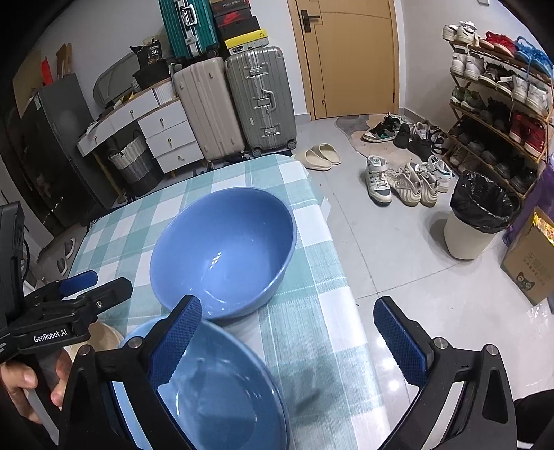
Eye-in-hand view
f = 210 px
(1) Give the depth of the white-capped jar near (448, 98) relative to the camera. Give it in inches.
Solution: Not in frame.
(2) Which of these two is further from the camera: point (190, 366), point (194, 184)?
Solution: point (194, 184)
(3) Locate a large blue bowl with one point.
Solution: (223, 251)
